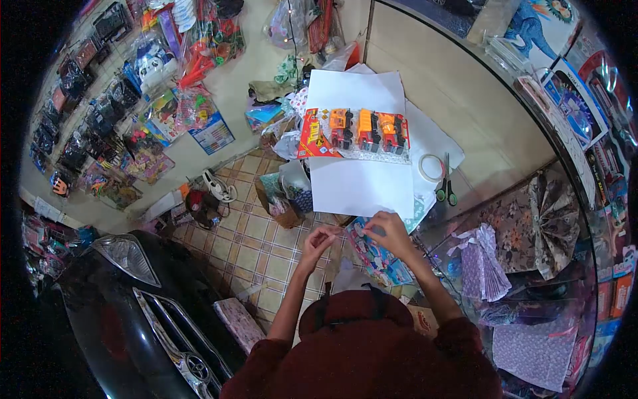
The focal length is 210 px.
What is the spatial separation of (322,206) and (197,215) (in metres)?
1.26

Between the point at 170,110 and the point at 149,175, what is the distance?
61.9 centimetres

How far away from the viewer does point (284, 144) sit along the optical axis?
1.09 metres

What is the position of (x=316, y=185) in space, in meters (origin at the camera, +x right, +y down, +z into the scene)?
(-0.050, -0.038, 0.639)

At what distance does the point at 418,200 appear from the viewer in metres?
0.51

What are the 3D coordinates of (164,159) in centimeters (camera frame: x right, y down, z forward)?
(-128.8, -29.5, 115.4)

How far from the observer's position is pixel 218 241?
145.1cm

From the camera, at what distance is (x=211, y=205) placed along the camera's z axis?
141.8 centimetres

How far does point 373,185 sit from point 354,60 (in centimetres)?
49.4

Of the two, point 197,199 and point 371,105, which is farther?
point 197,199

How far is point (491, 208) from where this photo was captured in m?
0.44

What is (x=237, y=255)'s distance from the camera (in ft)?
4.63

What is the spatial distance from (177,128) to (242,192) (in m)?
0.77

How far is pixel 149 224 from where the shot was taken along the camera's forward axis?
4.208 ft

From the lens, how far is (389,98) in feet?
2.02

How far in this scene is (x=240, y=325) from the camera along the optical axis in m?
0.86

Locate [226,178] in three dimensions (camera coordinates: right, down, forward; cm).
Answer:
(-91.9, -16.5, 160.1)

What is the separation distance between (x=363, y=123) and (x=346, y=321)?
19.38 inches

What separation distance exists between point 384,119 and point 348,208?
0.927 feet
